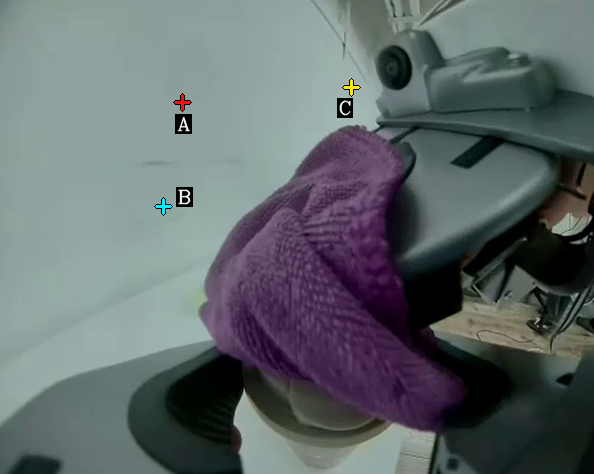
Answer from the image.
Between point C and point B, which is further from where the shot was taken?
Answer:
Point C
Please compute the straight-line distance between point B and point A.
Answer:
About 0.305 metres
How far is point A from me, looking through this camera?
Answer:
About 0.447 metres
